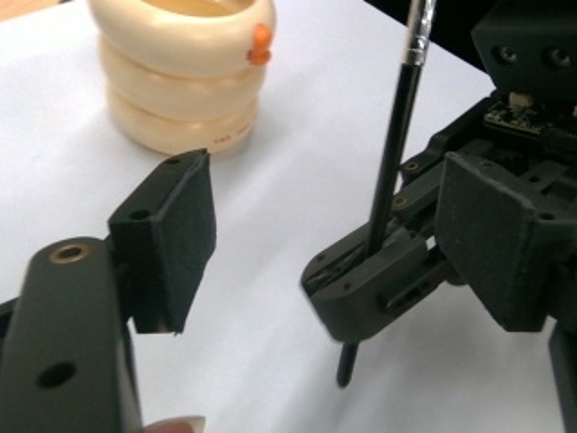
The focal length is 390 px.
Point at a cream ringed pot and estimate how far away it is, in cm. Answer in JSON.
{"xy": [184, 53], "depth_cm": 19.9}
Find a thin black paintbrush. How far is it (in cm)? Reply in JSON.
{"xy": [421, 22], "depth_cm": 11.1}
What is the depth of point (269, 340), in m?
0.215
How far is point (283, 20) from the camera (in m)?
0.395
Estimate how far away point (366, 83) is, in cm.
37.4
